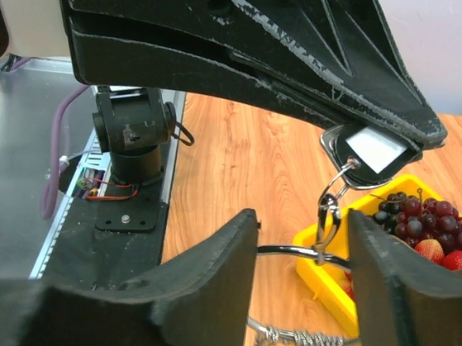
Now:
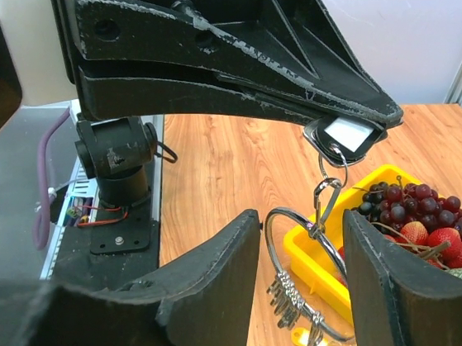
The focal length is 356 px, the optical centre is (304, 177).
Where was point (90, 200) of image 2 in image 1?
[101, 173]
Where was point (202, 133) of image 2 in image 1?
[222, 118]
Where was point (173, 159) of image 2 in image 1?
[190, 142]
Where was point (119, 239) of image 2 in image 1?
[126, 218]
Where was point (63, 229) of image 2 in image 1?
[71, 199]
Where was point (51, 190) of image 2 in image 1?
[64, 158]
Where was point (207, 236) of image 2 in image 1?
[213, 227]
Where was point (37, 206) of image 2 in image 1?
[48, 173]
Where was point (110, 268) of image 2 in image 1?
[113, 246]
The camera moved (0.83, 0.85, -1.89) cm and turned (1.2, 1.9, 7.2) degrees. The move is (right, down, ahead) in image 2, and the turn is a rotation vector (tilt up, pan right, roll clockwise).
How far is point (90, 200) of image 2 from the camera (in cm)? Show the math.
Same point in image 1: (101, 173)
Lens distortion: small
With the camera's turn undone = (101, 173) rotated by (-1.2, -1.9, -7.2) degrees = (87, 207)
Shift in y = 207 - 200 = 7 px, too small to triangulate
Estimated depth ≈ 50.6 cm
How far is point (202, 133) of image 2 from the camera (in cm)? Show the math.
Same point in image 1: (222, 118)
Lens distortion: small
With the camera's turn undone = (222, 118) rotated by (-1.2, -1.9, -7.2) degrees = (203, 137)
Shift in y = 137 - 133 = 4 px, too small to triangulate
Estimated depth ≈ 66.5 cm
